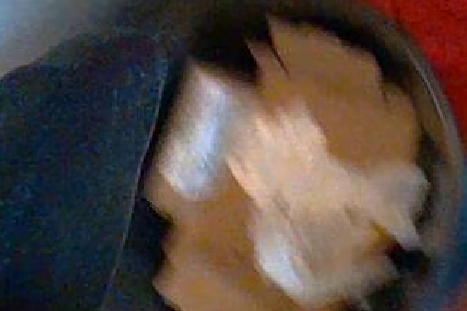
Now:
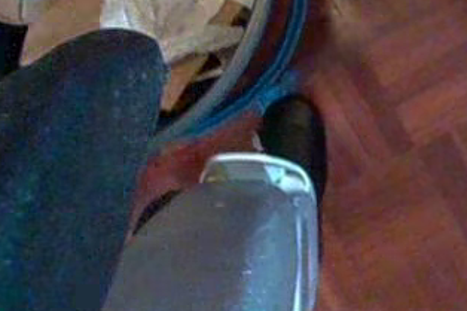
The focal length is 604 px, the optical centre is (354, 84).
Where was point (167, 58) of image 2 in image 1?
[315, 295]
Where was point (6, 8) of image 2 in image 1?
[165, 202]
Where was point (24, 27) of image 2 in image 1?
[174, 218]
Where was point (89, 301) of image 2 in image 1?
on the gripper
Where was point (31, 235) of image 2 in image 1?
on the gripper
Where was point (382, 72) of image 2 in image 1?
out of view
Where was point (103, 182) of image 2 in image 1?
on the gripper
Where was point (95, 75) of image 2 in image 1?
on the gripper
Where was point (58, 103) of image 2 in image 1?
on the gripper
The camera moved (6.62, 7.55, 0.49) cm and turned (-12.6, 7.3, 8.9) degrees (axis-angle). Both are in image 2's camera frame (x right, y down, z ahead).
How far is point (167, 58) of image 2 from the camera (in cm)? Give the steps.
Match in image 1: (315, 295)
Lens distortion: small
Corrected for the turn = (315, 295) rotated by (12.6, -7.3, -8.9) degrees = (263, 166)
Parallax in y = 166 - 58 = 108 px
Pixels from centre = 166 - 84 = 82 px
Depth = (focal length × move down - pixels from centre × move ahead) / parallax = (604 × 7.55 - 82 × 0.49) / 108 = (4560.2 - 40.18) / 108 = 4520.02 / 108 = 41.9 cm
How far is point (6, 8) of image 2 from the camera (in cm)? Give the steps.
Match in image 1: (165, 202)
Lens distortion: small
Corrected for the turn = (165, 202) rotated by (12.6, -7.3, -8.9) degrees = (93, 105)
Parallax in y = 105 - 8 = 97 px
Pixels from centre = 105 - 84 = 21 px
Depth = (focal length × move down - pixels from centre × move ahead) / parallax = (604 × 7.55 - 21 × 0.49) / 97 = (4560.2 - 10.29) / 97 = 4549.91 / 97 = 46.9 cm
